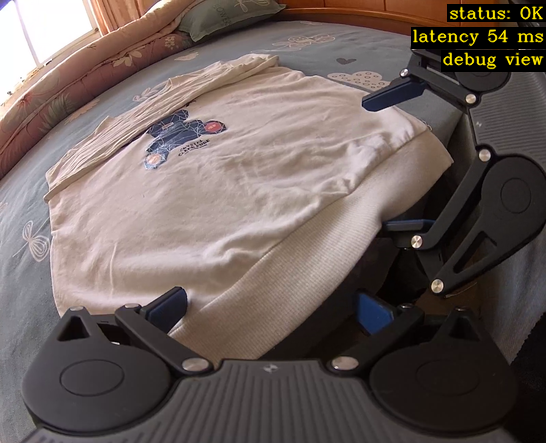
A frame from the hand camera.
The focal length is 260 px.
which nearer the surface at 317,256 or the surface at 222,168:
The surface at 317,256
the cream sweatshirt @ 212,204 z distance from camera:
20.3 cm
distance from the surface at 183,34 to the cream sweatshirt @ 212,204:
101.7 cm
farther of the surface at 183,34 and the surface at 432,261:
The surface at 183,34
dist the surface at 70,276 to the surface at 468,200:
30.2 cm
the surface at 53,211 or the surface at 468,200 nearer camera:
The surface at 468,200
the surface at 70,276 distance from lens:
17.8 cm
